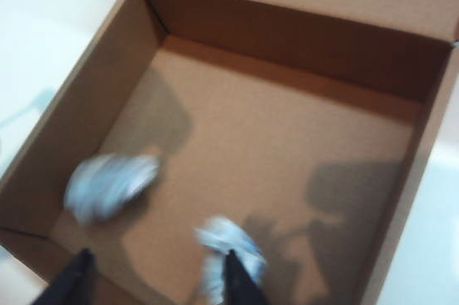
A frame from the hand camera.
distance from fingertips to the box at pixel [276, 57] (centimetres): 20.1
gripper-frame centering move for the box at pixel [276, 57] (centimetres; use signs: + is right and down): [6.2, 2.3]
